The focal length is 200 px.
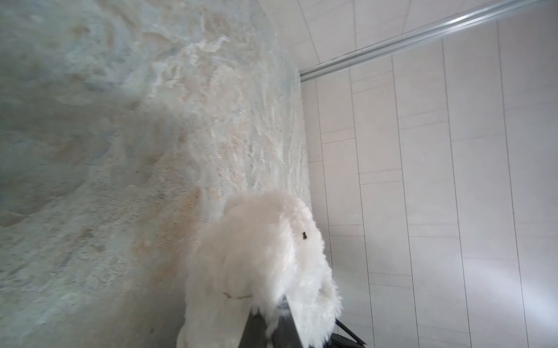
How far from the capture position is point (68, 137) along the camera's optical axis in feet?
0.42

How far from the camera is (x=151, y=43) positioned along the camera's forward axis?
18.8 centimetres

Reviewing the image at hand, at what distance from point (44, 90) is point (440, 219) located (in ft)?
2.80

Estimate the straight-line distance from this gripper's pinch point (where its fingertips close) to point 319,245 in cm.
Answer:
4.1

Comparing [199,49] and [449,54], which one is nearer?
[199,49]

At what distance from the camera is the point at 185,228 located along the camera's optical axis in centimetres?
20.5

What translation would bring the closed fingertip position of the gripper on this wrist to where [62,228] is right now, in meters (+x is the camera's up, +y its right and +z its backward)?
(0.026, -0.129, -0.028)

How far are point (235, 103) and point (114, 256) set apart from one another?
9.74 inches

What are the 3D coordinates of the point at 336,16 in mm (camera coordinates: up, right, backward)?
(430, 184, -528)

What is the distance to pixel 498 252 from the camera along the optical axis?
1.840ft

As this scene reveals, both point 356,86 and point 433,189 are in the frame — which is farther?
point 356,86

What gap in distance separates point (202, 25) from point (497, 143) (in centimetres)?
80.1

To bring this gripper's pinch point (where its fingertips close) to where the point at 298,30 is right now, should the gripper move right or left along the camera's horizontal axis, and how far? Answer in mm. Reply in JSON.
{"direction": "right", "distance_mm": 85}

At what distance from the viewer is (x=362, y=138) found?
69.7 cm

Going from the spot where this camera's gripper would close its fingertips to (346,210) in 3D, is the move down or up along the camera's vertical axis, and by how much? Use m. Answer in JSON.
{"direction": "down", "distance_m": 0.037}

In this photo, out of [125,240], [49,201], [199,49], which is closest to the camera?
[49,201]

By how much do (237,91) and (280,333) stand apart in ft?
1.06

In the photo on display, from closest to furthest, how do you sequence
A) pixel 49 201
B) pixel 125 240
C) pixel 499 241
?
pixel 49 201, pixel 125 240, pixel 499 241

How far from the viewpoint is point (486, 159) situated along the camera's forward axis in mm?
565

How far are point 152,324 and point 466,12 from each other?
94.3 cm

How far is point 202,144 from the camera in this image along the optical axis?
0.780 feet

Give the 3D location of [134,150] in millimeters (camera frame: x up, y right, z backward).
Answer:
(28, -114, -165)

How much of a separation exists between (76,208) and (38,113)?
0.06m

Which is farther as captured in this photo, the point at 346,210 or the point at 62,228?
the point at 346,210

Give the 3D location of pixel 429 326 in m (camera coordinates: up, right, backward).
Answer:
(-0.431, 0.525, -0.633)

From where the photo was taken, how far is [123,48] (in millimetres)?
164

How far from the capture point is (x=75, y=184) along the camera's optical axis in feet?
0.42
